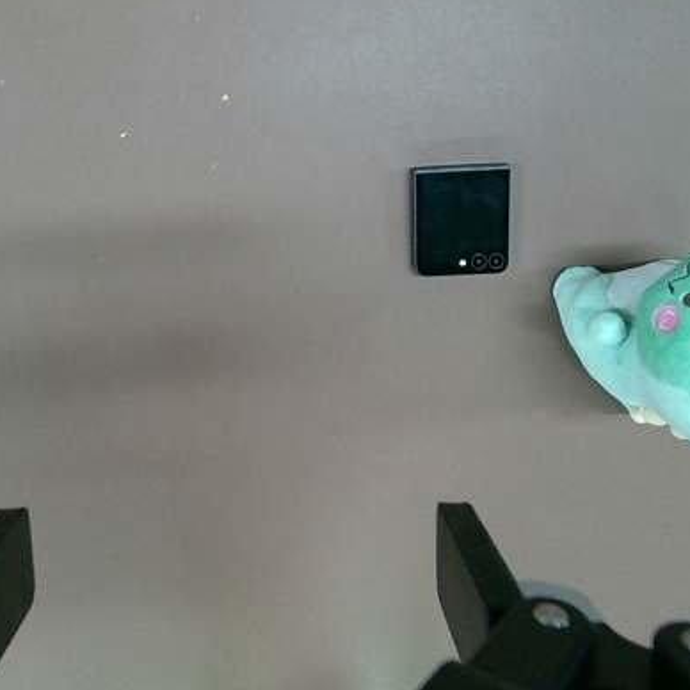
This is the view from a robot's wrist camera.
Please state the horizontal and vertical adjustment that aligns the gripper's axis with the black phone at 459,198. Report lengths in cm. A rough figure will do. The in-plane displacement from the gripper axis to the black phone at 459,198 amounts to 15 cm to the right and 7 cm up.
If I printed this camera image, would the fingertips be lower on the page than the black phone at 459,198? Yes.
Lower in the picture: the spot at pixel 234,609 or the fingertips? The spot at pixel 234,609 is lower in the picture.
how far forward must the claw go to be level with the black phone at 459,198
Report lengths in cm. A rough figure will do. The black phone at 459,198 is 36 cm ahead.
